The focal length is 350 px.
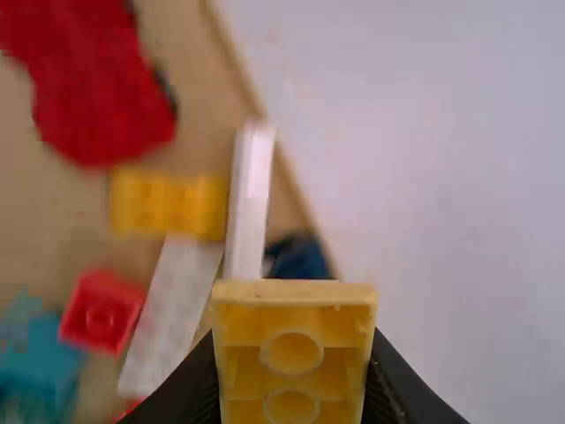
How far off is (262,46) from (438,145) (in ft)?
0.388

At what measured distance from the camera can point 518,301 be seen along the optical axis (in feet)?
0.769

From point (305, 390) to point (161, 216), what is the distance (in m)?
0.126

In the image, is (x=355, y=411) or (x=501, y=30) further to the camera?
(x=501, y=30)

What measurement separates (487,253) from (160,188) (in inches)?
8.10

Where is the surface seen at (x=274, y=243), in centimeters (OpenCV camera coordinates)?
(-0.9, 1.6, 19.9)

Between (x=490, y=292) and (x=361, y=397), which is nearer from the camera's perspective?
(x=361, y=397)

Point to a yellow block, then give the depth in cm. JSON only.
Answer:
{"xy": [293, 305], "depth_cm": 6.6}

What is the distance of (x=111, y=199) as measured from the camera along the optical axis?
0.174 meters

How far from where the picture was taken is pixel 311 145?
0.200 meters

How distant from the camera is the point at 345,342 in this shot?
7.1cm

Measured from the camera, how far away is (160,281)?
19.1 centimetres

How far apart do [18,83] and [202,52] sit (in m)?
0.094

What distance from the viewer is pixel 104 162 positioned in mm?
170

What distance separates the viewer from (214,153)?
0.190m

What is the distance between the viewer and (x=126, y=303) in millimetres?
177

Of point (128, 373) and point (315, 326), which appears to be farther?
point (128, 373)

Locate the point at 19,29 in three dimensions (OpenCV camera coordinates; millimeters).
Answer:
(-118, -81, 150)
